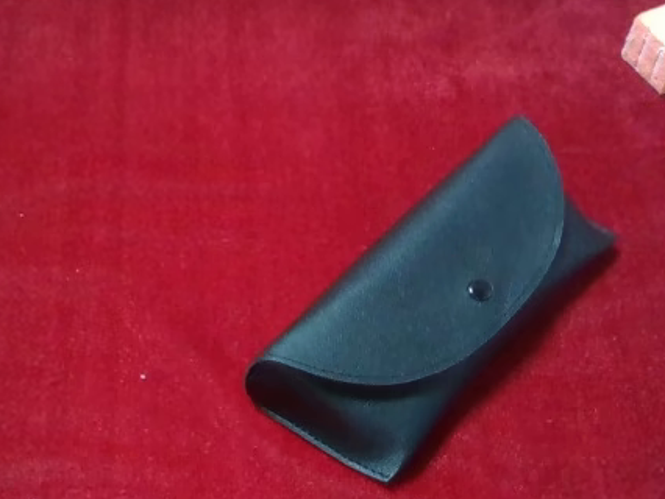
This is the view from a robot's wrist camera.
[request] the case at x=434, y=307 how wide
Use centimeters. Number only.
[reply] 6.6
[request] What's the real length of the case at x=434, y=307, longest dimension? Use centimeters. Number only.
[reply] 15.6
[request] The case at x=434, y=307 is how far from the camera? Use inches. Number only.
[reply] 15.0
